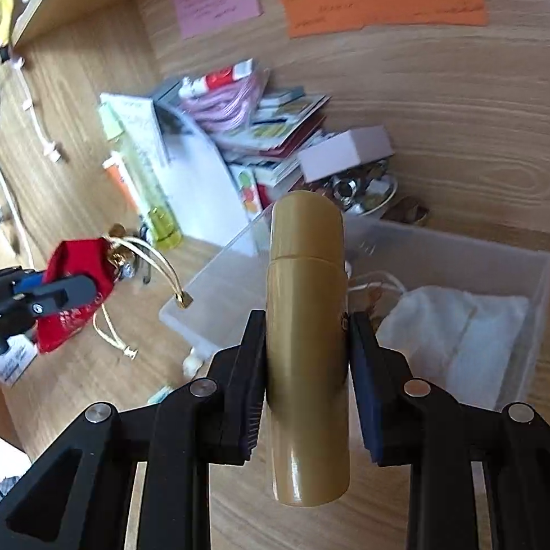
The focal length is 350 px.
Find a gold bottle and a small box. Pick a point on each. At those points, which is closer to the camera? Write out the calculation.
Gold bottle: at (309, 353), depth ~ 10.2 cm
Small box: at (348, 153), depth ~ 31.0 cm
Comparison: 10.2 < 31.0
Closer to the camera: gold bottle
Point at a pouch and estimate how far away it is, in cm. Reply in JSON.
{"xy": [83, 261], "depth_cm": 14.5}
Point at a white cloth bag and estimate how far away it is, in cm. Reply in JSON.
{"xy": [458, 319], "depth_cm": 21.2}
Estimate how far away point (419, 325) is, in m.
0.215
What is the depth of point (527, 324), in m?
0.204
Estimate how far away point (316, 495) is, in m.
0.083
